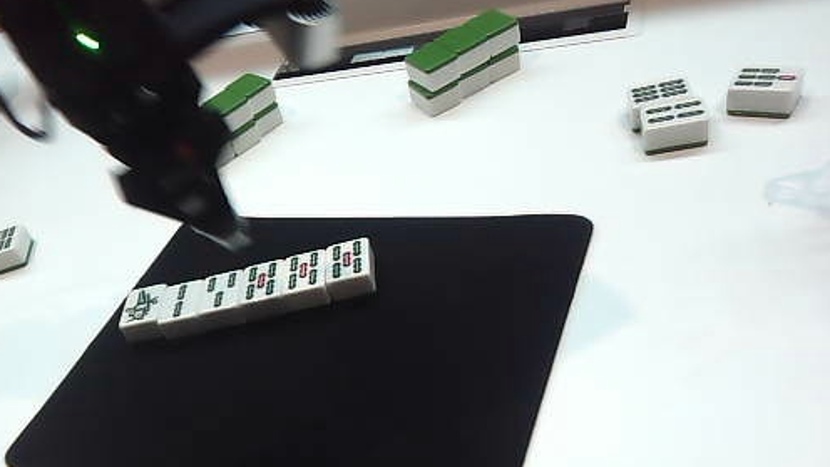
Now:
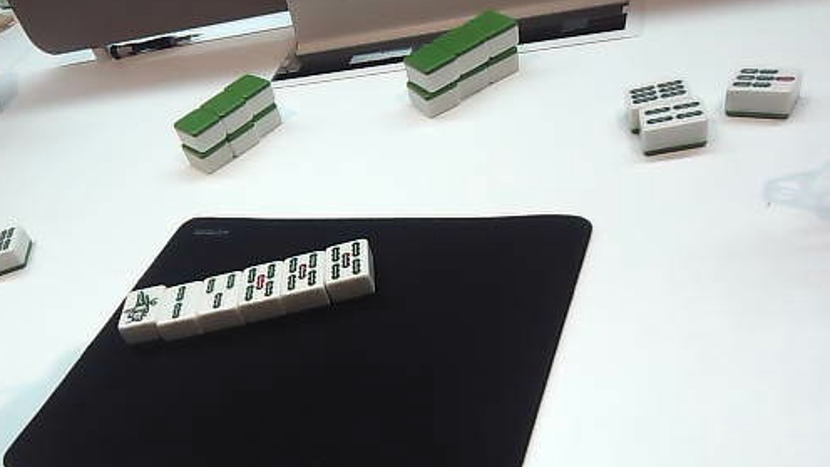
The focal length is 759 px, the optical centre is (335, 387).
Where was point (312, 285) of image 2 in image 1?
[312, 284]
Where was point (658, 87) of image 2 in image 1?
[659, 87]
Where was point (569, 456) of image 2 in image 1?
[570, 455]
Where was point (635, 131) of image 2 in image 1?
[636, 130]
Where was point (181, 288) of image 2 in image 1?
[182, 287]
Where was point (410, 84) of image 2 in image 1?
[412, 83]
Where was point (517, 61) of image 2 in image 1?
[519, 60]
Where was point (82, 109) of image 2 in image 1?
hidden
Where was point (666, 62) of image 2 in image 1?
[667, 61]
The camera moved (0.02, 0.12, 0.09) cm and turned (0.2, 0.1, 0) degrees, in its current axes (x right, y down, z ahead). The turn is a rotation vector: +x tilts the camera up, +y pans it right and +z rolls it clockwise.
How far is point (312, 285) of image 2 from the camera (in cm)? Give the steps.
Same point in image 1: (312, 284)
Lens distortion: small
Without the rotation = (312, 284) rotated by (-0.2, -0.1, 0) degrees = (311, 287)
Disparity in y = 287 - 285 = 2 px, too small to triangulate
Depth ≈ 54.8 cm
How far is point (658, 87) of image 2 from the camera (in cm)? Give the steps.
Same point in image 1: (659, 87)
Lens distortion: small
Without the rotation = (659, 87) rotated by (-0.2, -0.1, 0) degrees = (657, 90)
Disparity in y = 90 - 87 = 3 px, too small to triangulate
Depth ≈ 58.5 cm
